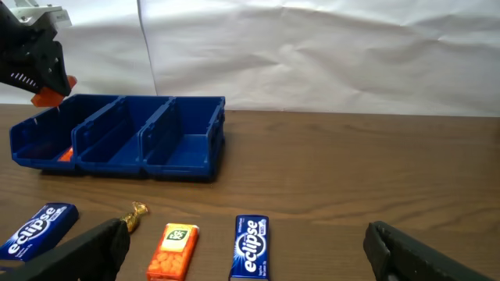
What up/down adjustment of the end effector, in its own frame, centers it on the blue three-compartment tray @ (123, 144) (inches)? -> 6.2in down
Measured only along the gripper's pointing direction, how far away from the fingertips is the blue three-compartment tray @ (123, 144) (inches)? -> ~13.5in
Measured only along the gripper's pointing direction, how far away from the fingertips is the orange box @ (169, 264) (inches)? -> ~3.6in
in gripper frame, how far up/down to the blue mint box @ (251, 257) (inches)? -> 5.7in down
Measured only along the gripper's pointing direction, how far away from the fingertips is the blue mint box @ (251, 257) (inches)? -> ~3.7in
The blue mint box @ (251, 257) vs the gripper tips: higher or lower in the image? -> lower
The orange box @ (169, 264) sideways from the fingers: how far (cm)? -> 8.1cm to the left
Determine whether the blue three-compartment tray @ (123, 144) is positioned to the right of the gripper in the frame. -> no
